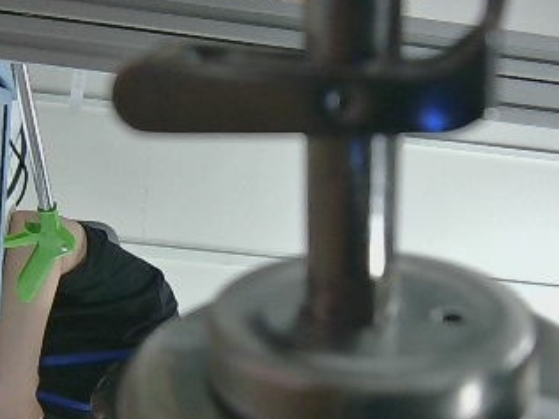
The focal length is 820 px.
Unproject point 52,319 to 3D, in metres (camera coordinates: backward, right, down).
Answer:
(-1.347, -0.378, 0.182)

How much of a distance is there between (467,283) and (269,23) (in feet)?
1.276

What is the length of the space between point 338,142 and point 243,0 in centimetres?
40.4

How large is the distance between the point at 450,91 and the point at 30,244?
983 millimetres

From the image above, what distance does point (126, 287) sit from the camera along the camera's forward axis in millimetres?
1345

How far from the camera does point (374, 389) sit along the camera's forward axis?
0.139m

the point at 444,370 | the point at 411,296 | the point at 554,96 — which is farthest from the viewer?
the point at 554,96

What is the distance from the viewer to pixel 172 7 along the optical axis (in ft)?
1.747

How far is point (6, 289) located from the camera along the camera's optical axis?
116.3cm

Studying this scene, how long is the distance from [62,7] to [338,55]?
1.368 ft

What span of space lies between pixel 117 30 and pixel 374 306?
1.357ft

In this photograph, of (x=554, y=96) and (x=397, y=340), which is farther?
(x=554, y=96)

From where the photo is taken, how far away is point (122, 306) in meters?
1.347

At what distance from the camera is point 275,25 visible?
0.539 m

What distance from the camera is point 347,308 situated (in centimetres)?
15.9

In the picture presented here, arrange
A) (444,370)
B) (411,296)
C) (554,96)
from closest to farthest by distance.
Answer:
(444,370) → (411,296) → (554,96)

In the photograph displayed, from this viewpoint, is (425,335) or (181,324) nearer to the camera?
(425,335)

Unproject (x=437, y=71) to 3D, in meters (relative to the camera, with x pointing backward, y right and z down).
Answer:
(-0.154, 0.029, -0.026)

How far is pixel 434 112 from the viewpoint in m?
0.154

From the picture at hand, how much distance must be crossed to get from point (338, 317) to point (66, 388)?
1.298 meters

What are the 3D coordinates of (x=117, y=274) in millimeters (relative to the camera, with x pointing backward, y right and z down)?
(-1336, -266, 108)

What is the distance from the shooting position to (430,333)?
156mm
